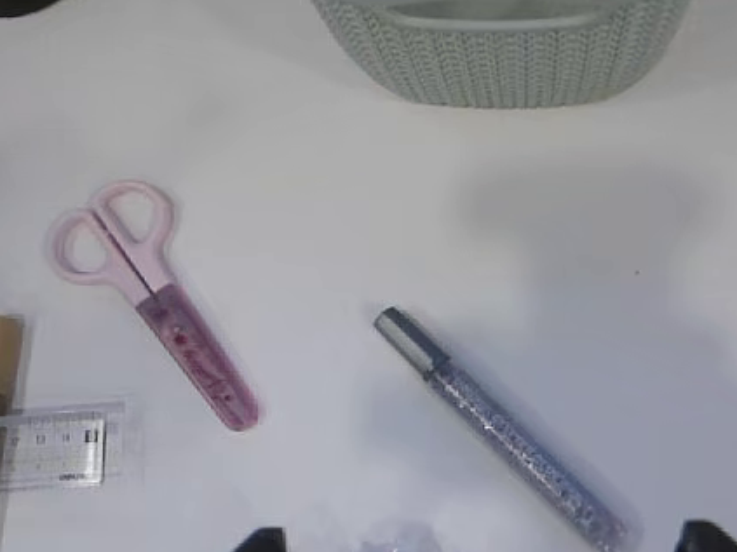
The lateral offset of the silver glitter glue pen @ (507, 430) from the gripper fingertips is 1.5 cm right.
Along the camera's viewing axis, the silver glitter glue pen @ (507, 430) is 32.1 cm out.
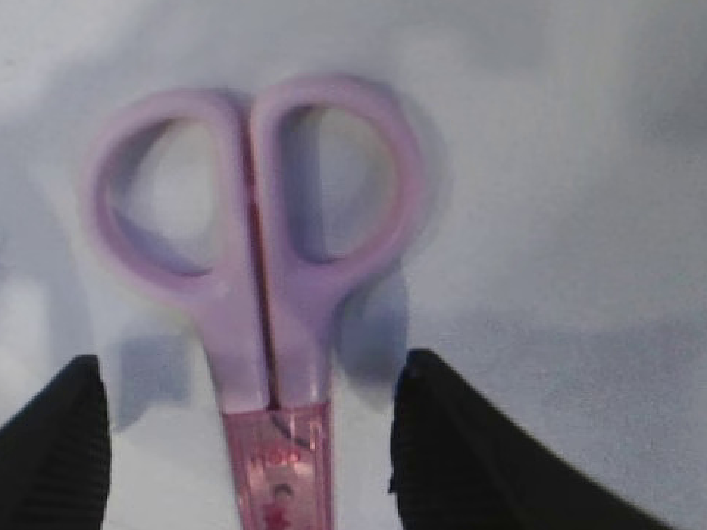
The lateral offset of the pink scissors @ (274, 338) from the gripper fingertips is 0.4 cm right.
Along the camera's viewing axis, the pink scissors @ (274, 338) is 11.9 cm out.
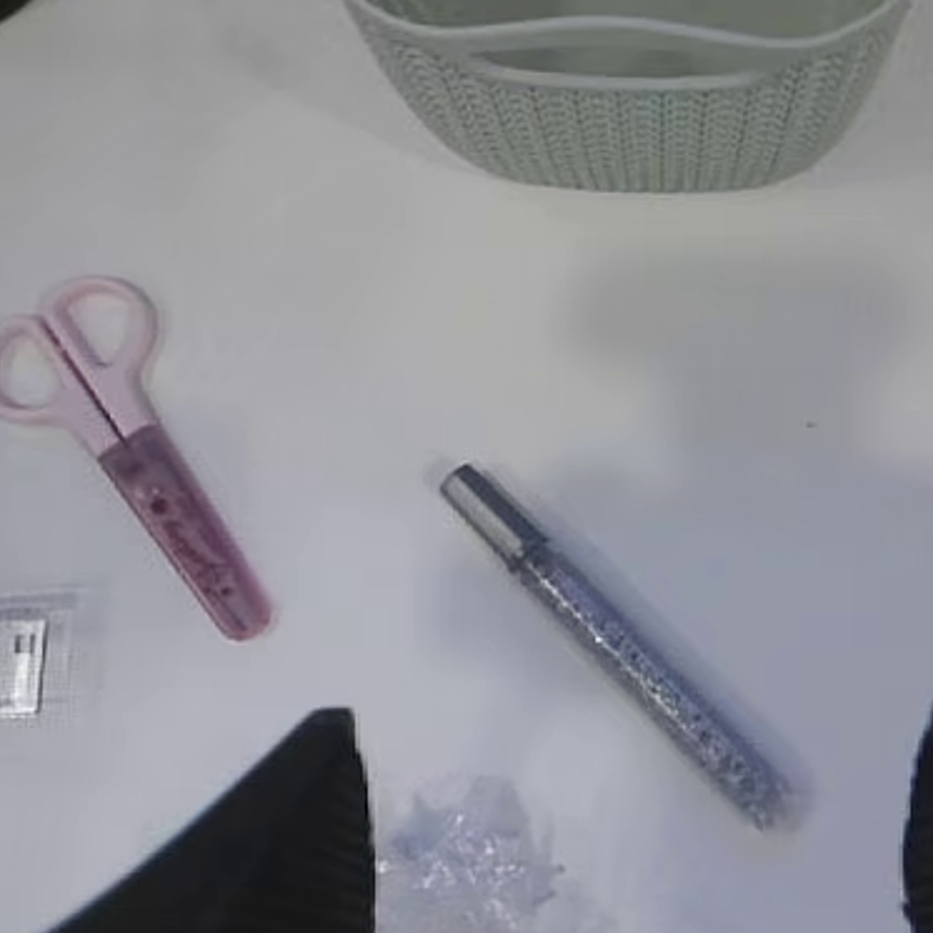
The lateral offset of the plastic sheet @ (479, 906) from the gripper fingertips is 3.8 cm left.
Along the camera's viewing axis, the plastic sheet @ (479, 906) is 32.0 cm out.
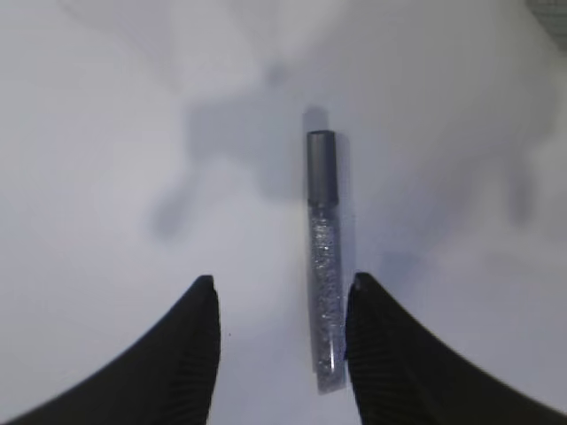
The lateral offset of the silver pen @ (324, 258) from the gripper fingertips is 2.1 cm right.
Along the camera's viewing axis, the silver pen @ (324, 258) is 19.4 cm out.
